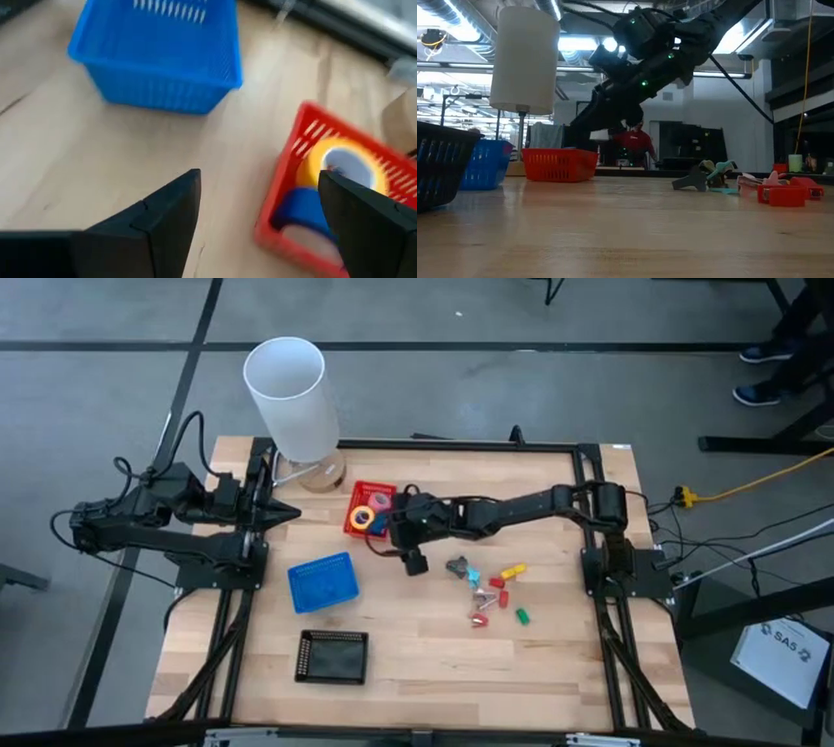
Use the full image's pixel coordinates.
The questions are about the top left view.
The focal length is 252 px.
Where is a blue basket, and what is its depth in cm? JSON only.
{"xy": [160, 53], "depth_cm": 24.5}
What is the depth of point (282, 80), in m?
0.285
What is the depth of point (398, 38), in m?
0.399
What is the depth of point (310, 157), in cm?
18.3
